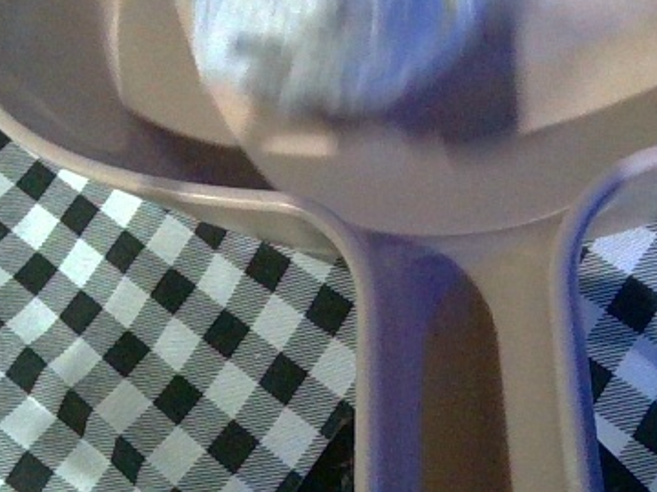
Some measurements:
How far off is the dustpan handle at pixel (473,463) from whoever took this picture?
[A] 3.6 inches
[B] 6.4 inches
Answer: A
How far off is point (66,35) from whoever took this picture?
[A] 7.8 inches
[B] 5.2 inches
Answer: A
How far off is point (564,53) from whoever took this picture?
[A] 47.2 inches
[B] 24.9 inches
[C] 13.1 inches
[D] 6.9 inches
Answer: D
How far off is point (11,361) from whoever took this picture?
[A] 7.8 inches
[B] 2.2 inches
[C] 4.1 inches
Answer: A
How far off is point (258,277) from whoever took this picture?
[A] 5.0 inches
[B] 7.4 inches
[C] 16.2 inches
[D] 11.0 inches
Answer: B
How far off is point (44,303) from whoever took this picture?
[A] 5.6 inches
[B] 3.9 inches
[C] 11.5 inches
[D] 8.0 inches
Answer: D
